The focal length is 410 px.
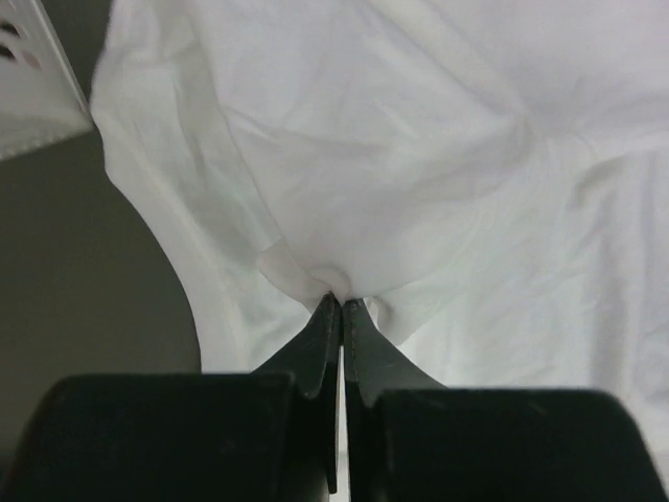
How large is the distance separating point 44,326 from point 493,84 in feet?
0.881

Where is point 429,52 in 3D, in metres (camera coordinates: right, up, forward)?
(0.043, 0.096, 0.196)

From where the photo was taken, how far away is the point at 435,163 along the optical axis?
0.675ft

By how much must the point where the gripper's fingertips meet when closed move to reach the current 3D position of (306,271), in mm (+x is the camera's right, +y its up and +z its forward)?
(-15, 11, 25)

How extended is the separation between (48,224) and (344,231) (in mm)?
152

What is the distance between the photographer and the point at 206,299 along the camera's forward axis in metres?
0.219

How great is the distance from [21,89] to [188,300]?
117mm

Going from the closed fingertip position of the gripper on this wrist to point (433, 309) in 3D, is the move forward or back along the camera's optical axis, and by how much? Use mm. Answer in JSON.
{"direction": "forward", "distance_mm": 76}

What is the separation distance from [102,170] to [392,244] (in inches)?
5.88

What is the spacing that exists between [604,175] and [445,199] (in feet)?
0.293

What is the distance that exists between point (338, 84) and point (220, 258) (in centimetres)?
10.6

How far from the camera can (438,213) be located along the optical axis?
0.206 m

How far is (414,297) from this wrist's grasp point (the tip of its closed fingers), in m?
0.076

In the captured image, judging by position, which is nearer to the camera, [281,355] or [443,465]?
[443,465]

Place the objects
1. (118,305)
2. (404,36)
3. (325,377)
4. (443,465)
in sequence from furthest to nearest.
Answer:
(118,305)
(404,36)
(325,377)
(443,465)

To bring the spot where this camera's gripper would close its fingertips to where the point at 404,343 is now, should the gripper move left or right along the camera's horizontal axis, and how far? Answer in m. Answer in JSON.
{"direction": "right", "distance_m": 0.036}

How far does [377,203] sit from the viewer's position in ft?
0.660

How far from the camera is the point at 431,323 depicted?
0.232 meters

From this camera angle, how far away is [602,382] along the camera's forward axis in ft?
0.798

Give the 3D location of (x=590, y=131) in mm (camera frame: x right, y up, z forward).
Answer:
(129, 62, 208)

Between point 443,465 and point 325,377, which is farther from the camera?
point 325,377

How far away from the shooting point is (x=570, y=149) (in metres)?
0.210

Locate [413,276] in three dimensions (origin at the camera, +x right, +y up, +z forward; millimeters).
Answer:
(37, -13, 207)

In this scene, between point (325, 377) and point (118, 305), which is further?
point (118, 305)

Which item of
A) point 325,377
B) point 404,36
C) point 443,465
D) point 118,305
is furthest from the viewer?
point 118,305

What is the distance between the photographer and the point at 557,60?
199 millimetres

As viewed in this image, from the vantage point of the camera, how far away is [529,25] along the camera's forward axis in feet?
0.640
